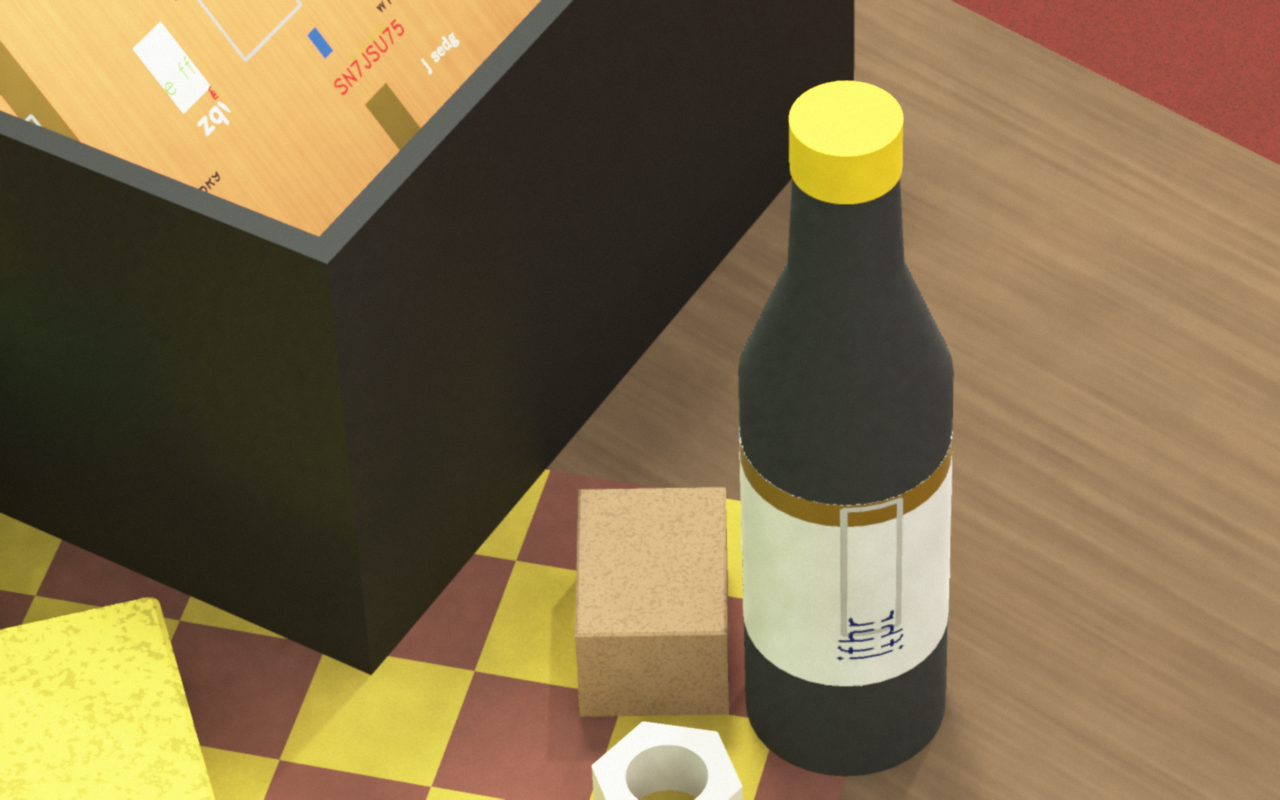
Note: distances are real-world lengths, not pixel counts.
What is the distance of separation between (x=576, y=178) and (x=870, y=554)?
0.174 m

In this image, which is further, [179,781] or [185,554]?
[185,554]

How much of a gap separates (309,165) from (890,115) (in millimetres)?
280

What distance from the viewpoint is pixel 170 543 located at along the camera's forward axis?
139.9 centimetres

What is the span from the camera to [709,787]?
1.323 meters

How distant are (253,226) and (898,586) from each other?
8.21 inches

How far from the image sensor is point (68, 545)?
1.429 m

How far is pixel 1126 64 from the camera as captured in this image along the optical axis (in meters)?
2.579

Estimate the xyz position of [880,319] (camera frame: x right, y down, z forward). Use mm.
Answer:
(65, -22, 1241)

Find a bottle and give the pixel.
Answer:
[845, 461]

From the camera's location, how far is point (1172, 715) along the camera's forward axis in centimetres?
136.5

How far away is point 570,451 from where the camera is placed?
145.2cm

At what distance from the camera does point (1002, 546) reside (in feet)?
4.647

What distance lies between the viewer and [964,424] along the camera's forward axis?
1455mm

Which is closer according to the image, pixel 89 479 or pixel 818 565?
pixel 818 565

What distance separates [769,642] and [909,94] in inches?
11.99

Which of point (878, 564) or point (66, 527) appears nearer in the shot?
point (878, 564)

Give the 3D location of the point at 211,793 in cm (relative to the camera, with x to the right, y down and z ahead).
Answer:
(-12.2, 11.2, 131.0)
